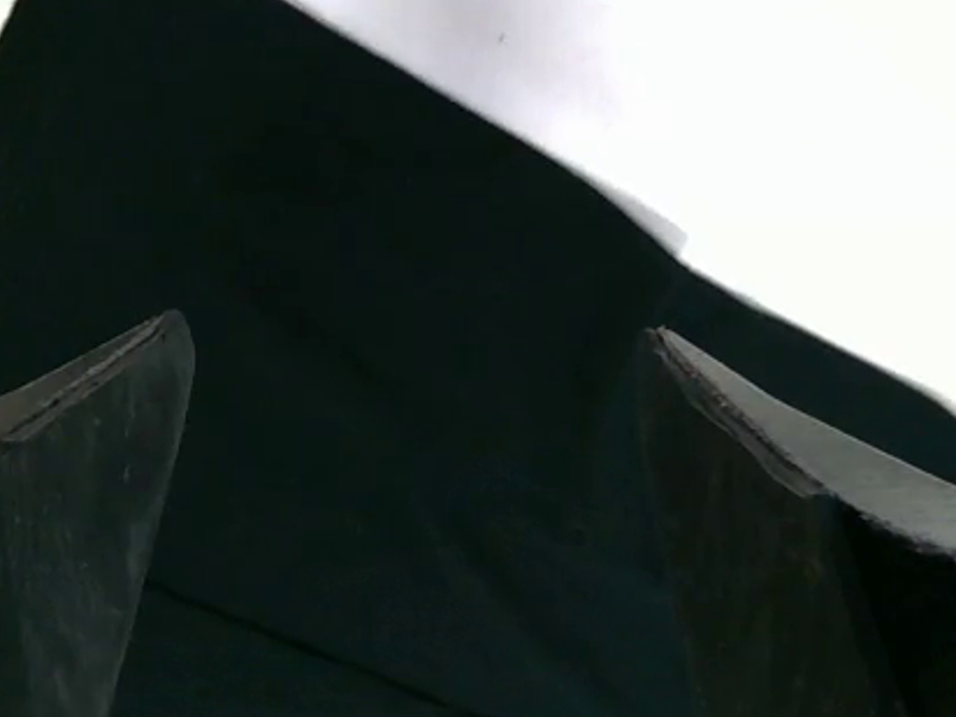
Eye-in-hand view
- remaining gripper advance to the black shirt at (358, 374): 8cm.
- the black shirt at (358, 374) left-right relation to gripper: Left.
